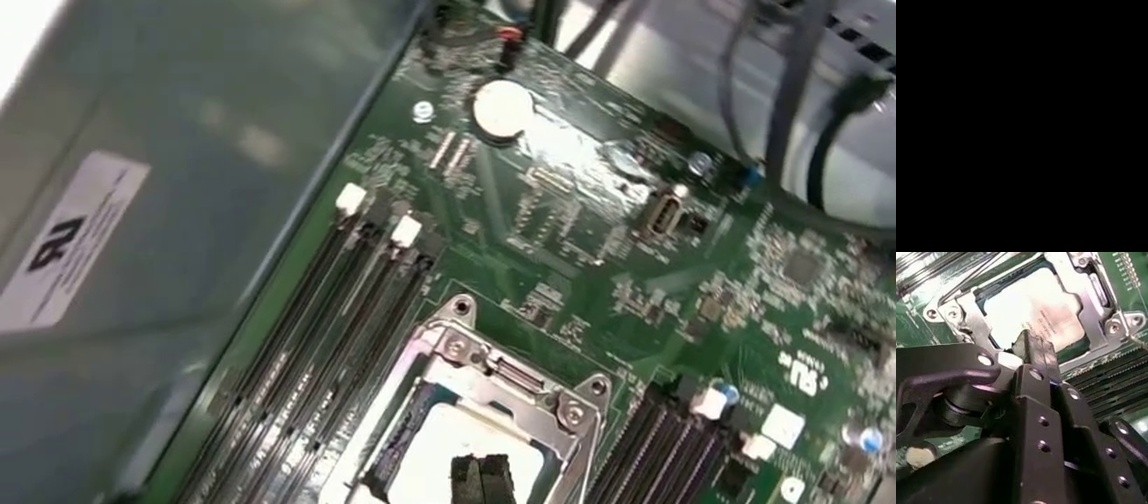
1. Report the point-to-point distance between the point at <1081, 252> and the cpu @ <1030, 316>.
roughly 39 millimetres
2. Can you tell me whether the point at <1076, 473> or the cpu @ <1030, 316> is closer to the camera?
the point at <1076, 473>
3. If I'm looking through this camera, how far away is the point at <953, 385>?
roughly 101 millimetres
4. How far is the point at <1104, 383> to the point at <1076, 473>?
roughly 117 millimetres
5. In this picture, how far from the camera is the point at <1104, 383>?
roughly 202 millimetres
6. Is the point at <1051, 254> nearer the camera than the point at <971, 485>, or is it the reverse?
the point at <971, 485>
